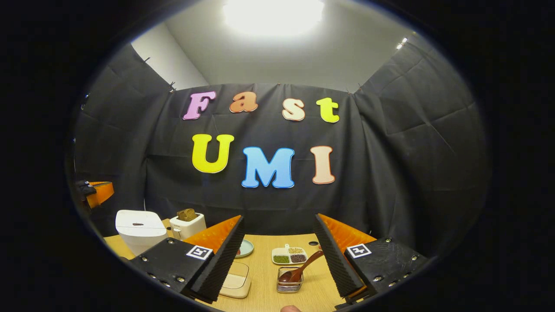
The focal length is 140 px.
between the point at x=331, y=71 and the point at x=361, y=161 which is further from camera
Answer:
The point at x=331, y=71 is the more distant one.
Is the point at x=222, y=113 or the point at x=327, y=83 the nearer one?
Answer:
The point at x=222, y=113 is in front.
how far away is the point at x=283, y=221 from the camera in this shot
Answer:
Depth: 33.8 inches.
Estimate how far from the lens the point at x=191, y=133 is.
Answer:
36.6 inches from the camera.
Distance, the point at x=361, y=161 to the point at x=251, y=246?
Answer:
approx 37.7 inches
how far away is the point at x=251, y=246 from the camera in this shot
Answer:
It's roughly 22.0 inches from the lens.
